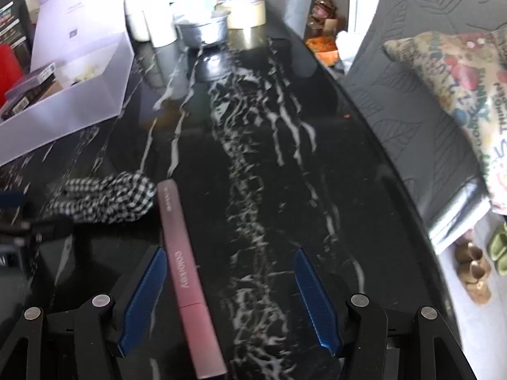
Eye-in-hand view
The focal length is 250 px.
width across the pink Colorkey cosmetic tube: 15 mm
the black-and-white gingham scrunchie @ <109, 196> ↔ the black marble table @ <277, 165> distance: 126 mm
dist the pink Colorkey cosmetic tube @ <183, 272> to the steel bowl @ <205, 30>: 351 mm
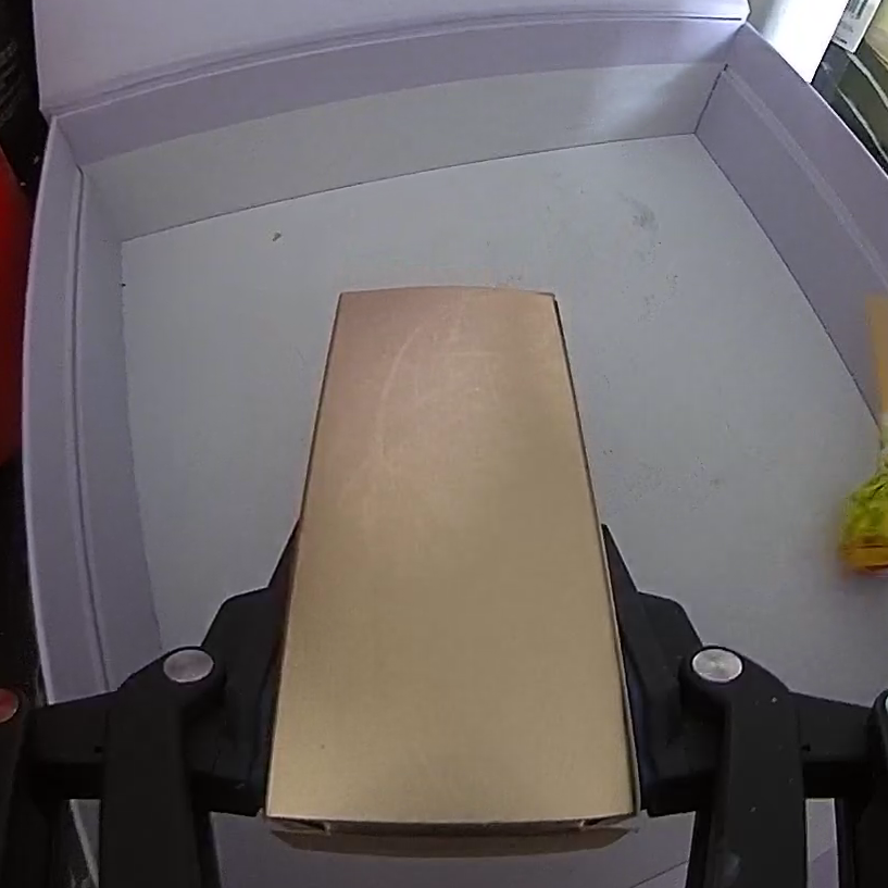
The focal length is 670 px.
width across the gold carton: 43 mm
the gold carton @ <448, 554> ↔ the lollipop @ <877, 525> distance: 117 mm
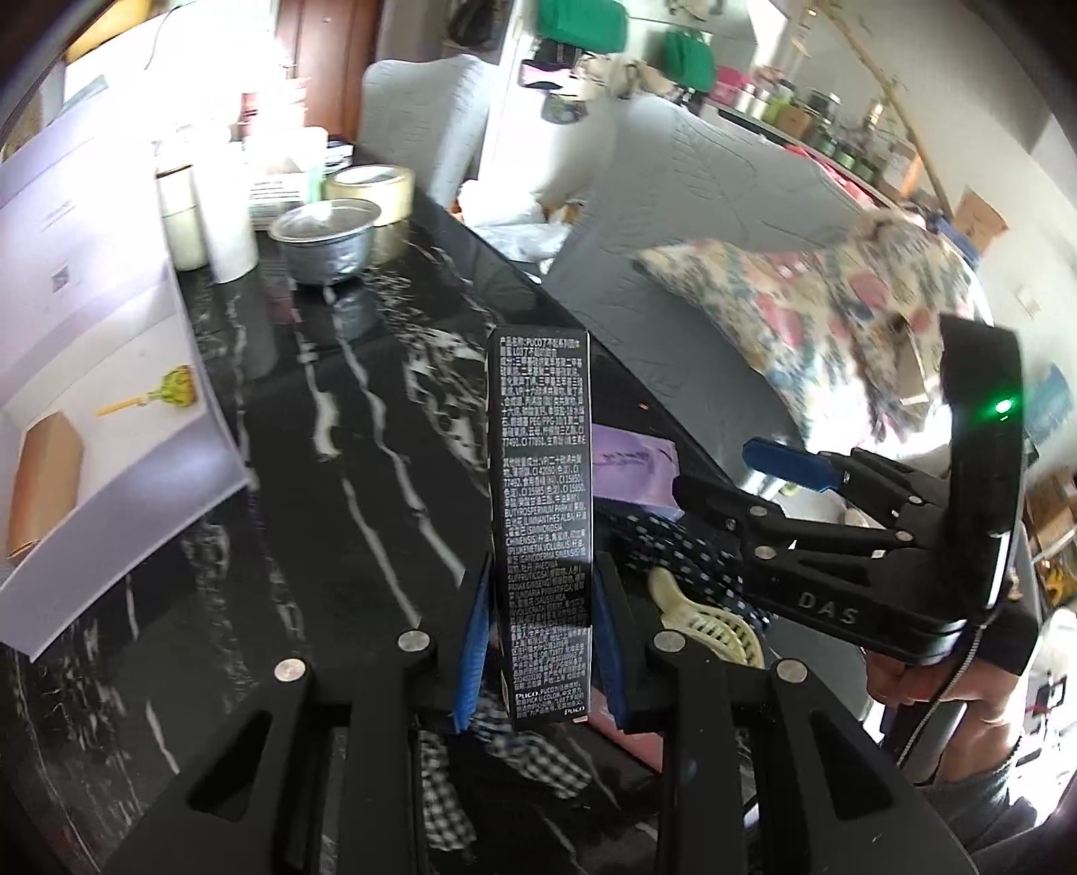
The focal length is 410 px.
width across the tall black carton: 26 mm
the tall black carton @ <542, 511> ↔ the black marble worktop @ <323, 418> distance: 177 mm
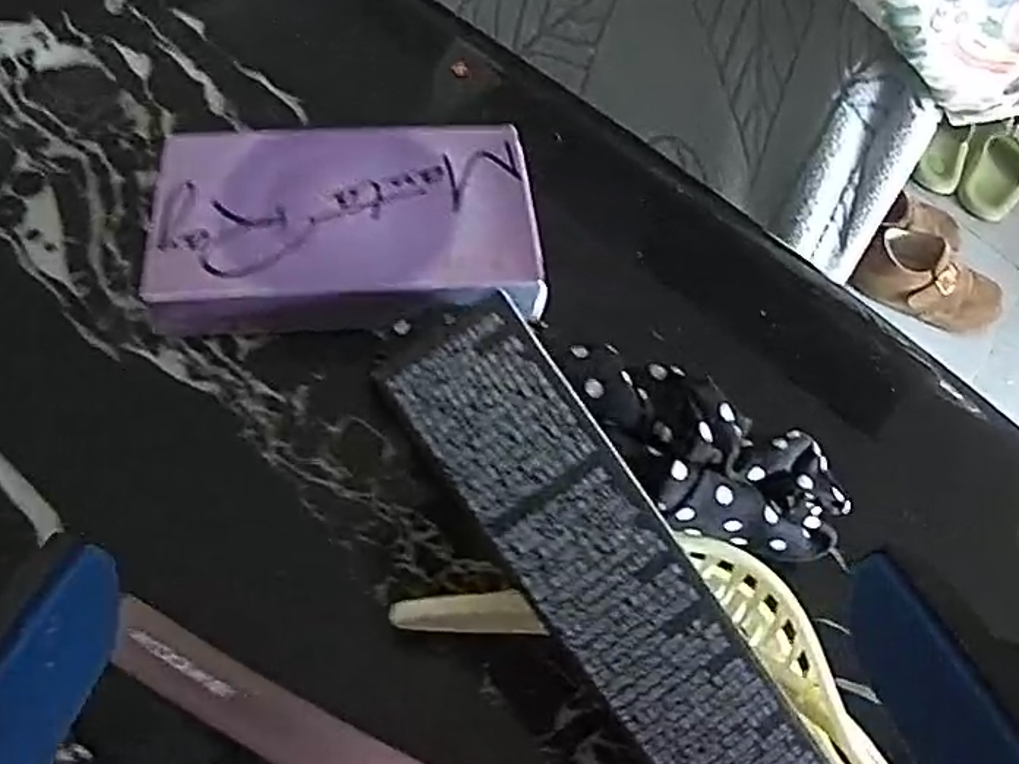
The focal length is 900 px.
the purple box @ <334, 230> ↔ the long black box @ <612, 596> distance: 105 mm
